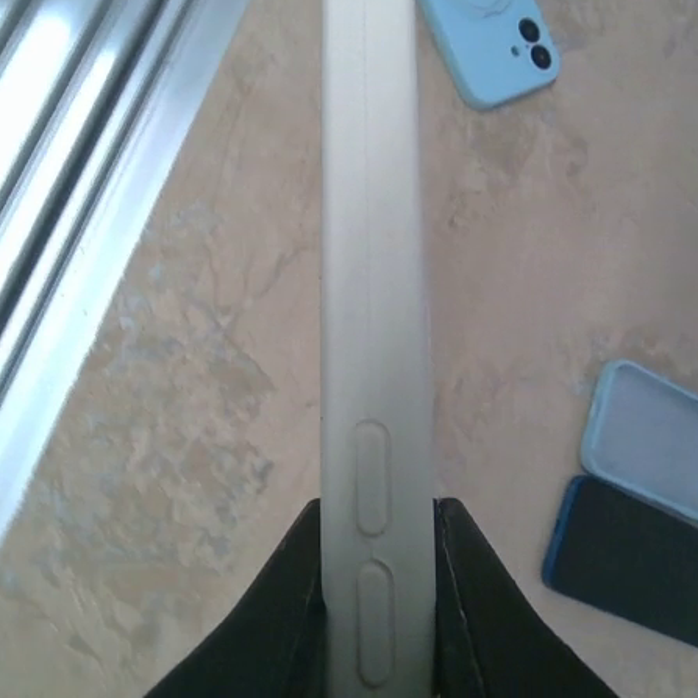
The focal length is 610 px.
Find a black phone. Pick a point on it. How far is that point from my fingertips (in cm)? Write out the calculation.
Where the fingertips would meet: at (385, 532), depth ≈ 9.6 cm
Black phone: at (625, 558), depth ≈ 37.6 cm
Forward = object depth - fingertip depth = 37.6 - 9.6 = 28.0 cm
Right of the fingertips ≈ 15.0 cm
Down from the fingertips ≈ 11.4 cm
Total distance = √(forward² + right² + down²) = √(28.0² + 15.0² + 11.4²) = 33.7 cm
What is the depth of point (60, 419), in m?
0.27
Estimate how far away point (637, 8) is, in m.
0.43
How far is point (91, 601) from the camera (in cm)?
26.8
